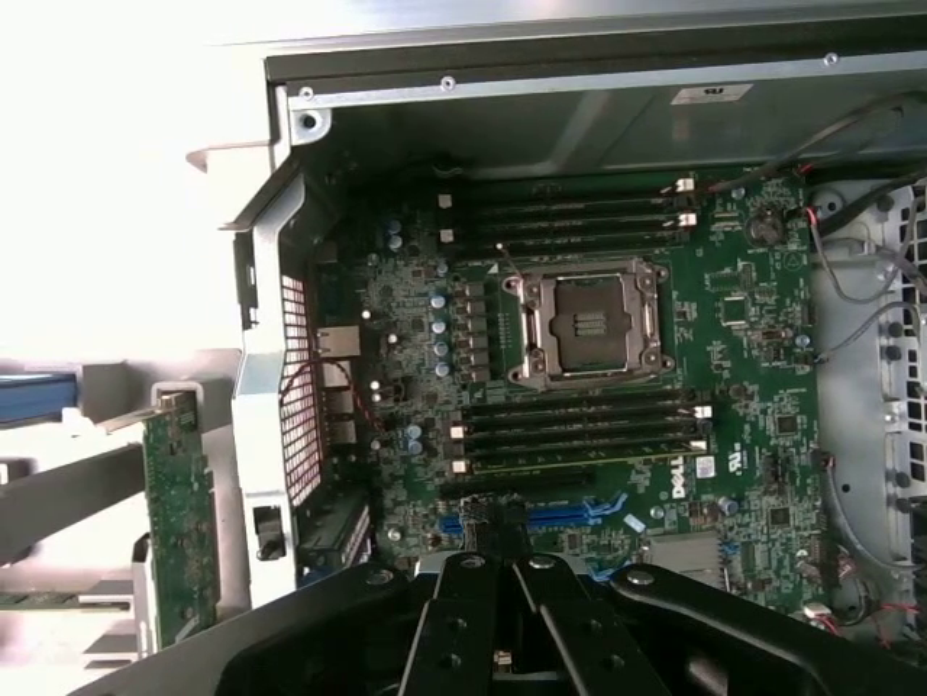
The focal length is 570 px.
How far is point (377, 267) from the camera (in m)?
0.348
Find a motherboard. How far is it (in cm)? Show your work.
Location: (581, 347)
Edge pixels: (326, 409), (814, 387)
Apparent size = √((814 - 326)² + (409 - 387)²) = 488 px
True size ≈ 30.1 cm
Distance from the camera = focal length · true size / apparent size = 570 · 30.1 / 488 = 35.2 cm
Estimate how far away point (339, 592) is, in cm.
10.0
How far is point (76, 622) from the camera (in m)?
0.366
